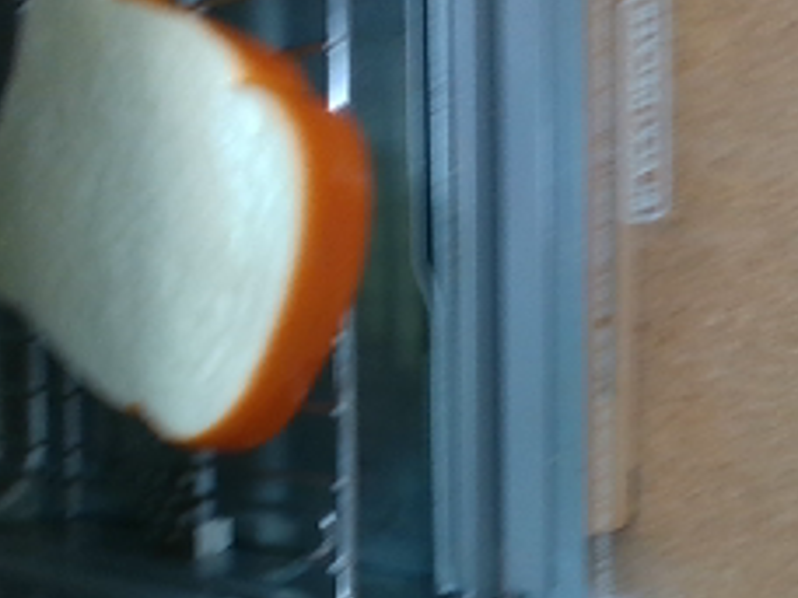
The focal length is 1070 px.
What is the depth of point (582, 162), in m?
0.291
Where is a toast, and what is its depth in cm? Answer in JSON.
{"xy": [155, 190], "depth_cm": 26.7}
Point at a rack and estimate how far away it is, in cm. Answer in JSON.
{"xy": [155, 487], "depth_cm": 36.7}
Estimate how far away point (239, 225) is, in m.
0.249
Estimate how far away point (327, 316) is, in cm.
25.1
